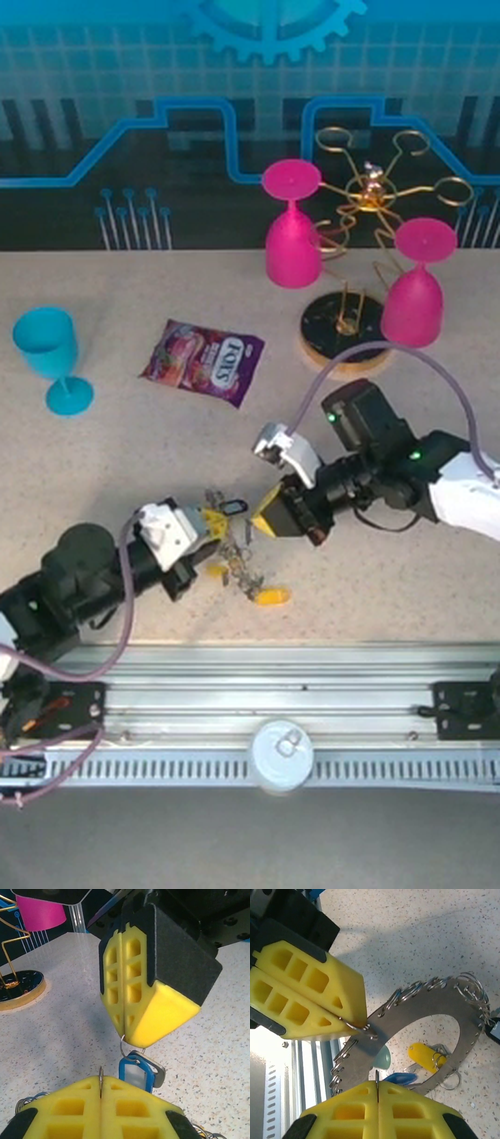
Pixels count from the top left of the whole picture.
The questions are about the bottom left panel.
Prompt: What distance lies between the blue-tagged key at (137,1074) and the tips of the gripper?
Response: 3.2 centimetres

